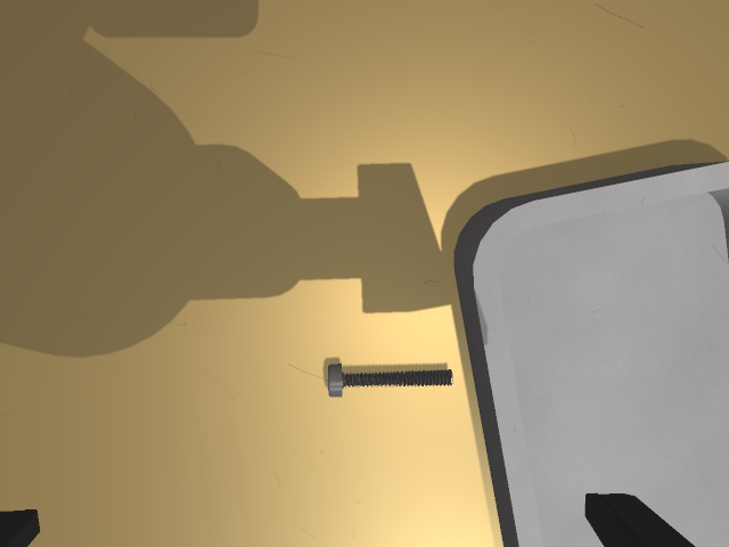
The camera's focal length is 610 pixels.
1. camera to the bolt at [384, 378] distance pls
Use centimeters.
Close to 21.0 centimeters.
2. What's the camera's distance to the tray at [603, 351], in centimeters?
I'd estimate 21.5 centimeters.
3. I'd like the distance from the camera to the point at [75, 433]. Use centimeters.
The point at [75, 433] sits about 21.8 centimeters away.
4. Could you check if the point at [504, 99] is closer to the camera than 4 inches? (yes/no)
no
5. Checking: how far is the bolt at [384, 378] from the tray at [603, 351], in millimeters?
About 79 millimeters, straight-line.
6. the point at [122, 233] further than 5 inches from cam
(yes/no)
yes
